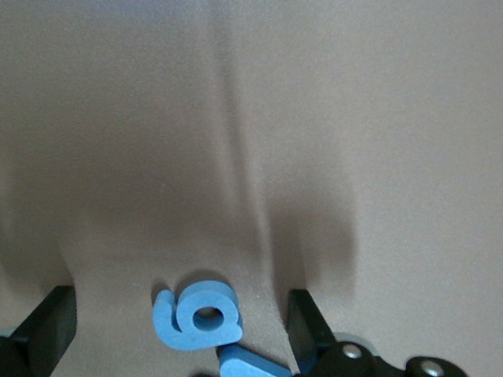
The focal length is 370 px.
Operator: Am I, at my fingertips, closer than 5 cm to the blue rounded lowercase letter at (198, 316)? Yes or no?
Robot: yes
